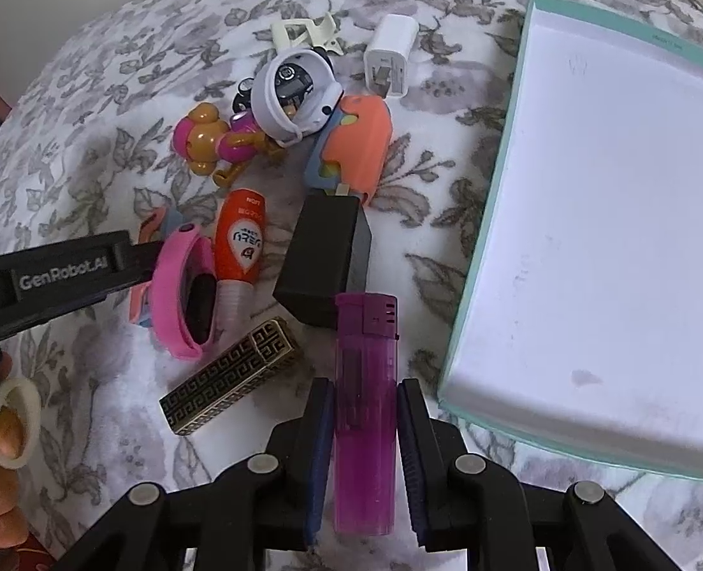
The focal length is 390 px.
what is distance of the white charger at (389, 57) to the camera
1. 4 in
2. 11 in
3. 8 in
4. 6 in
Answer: 3.
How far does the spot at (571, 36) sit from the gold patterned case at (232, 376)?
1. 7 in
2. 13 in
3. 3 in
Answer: 2.
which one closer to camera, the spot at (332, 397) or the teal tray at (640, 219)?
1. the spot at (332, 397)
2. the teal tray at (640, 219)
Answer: 1.
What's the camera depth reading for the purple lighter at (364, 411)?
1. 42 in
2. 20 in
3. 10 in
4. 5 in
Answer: 4.
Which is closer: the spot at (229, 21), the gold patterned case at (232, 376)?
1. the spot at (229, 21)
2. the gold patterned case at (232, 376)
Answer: 2.
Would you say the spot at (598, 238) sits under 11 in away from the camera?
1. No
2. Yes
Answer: 2.
